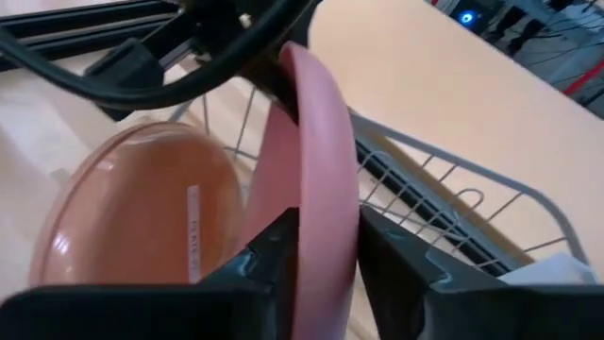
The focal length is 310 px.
Prompt: How far away from the viewer does the tan-brown plate located at x=132, y=209 sit? (in cm) Number only.
Response: 15.5

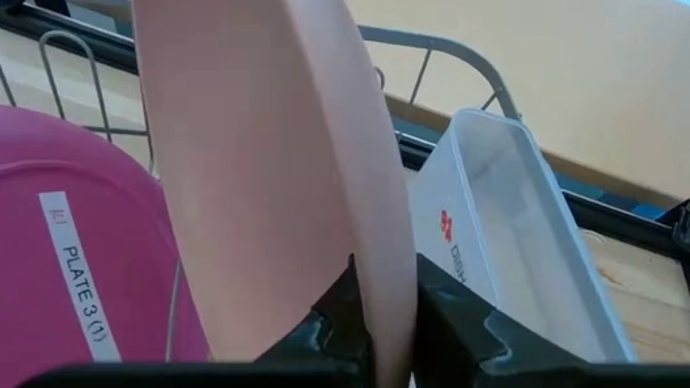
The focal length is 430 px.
Prompt: How far away from the viewer does the pale peach plate located at x=276, y=161 sit? (in cm) Number only.
Response: 14.7

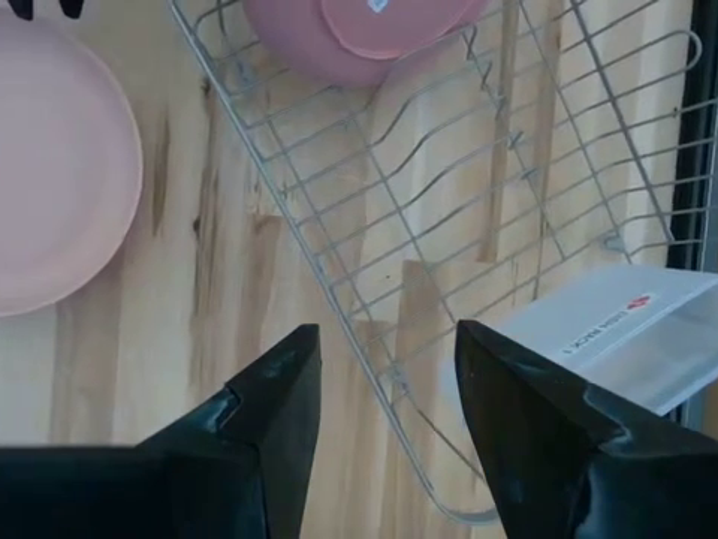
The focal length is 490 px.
Prompt: How far away from the viewer does the point at x=150, y=424 sit? (in cm) Number only.
Response: 36.3

